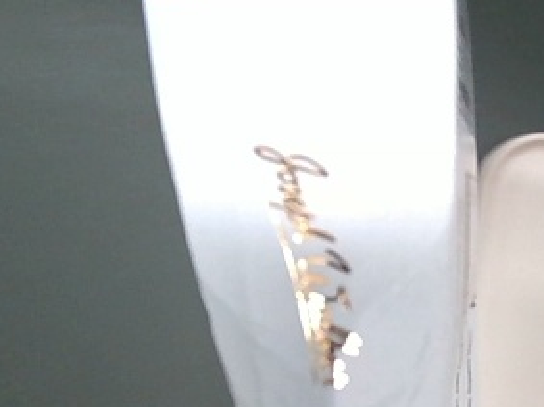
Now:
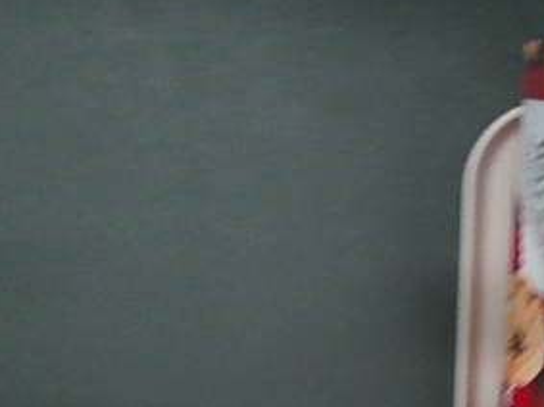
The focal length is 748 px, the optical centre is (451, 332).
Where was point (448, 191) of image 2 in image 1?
hidden
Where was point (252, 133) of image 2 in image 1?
hidden
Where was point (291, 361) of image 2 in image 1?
hidden
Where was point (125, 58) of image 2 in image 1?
hidden
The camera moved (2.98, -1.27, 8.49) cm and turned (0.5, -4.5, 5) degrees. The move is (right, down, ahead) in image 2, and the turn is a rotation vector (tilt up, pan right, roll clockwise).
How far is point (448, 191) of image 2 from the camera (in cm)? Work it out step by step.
Same point in image 1: hidden, so can't triangulate
Estimated depth ≈ 31.5 cm
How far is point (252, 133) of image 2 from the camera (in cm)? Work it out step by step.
Same point in image 1: hidden, so can't triangulate
Estimated depth ≈ 30.9 cm
